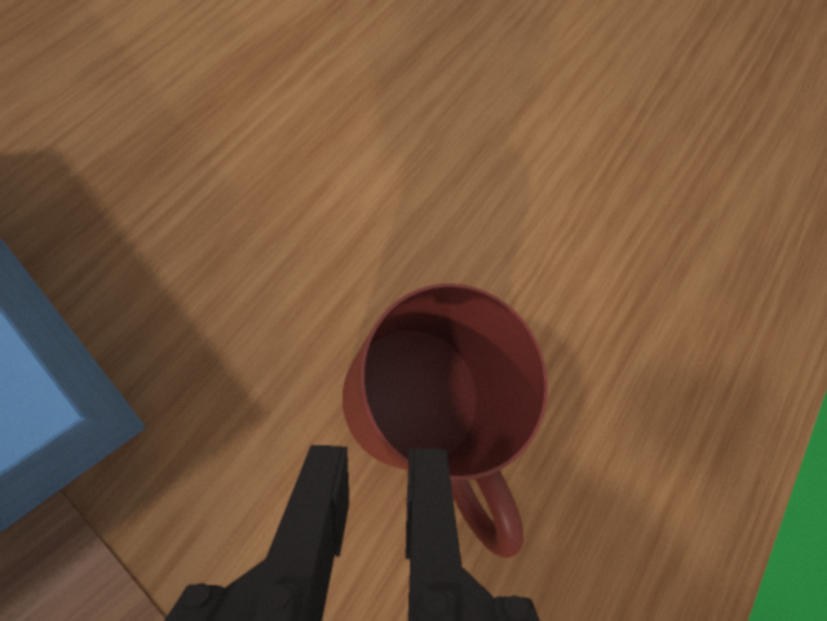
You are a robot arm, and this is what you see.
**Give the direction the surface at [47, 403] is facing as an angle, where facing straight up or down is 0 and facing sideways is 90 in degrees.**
0

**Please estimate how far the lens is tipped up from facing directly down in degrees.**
20

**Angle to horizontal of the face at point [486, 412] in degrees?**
89

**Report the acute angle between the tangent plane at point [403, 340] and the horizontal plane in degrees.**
0

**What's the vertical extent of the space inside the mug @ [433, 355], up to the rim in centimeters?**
7

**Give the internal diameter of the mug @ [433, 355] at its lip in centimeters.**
7

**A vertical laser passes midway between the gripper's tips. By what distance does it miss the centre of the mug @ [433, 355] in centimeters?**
5

